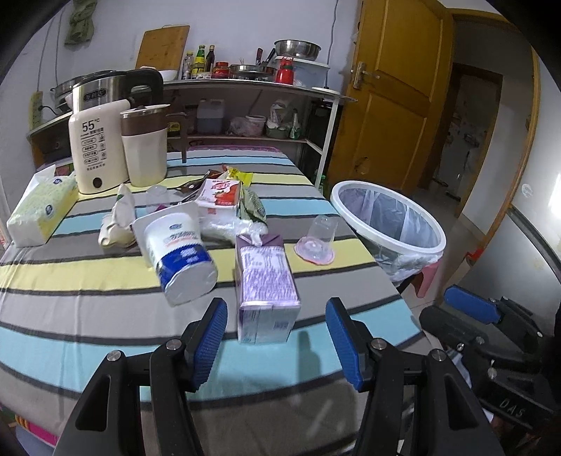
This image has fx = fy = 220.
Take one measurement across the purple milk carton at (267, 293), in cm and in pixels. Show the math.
Actual span ≈ 8.2 cm
Edge pixels: (265, 234), (270, 342)
Apparent span = √((270 − 265)² + (342 − 234)²) = 108 px
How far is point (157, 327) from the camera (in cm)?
14.3
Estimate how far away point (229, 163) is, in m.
0.422
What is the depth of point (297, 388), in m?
0.125
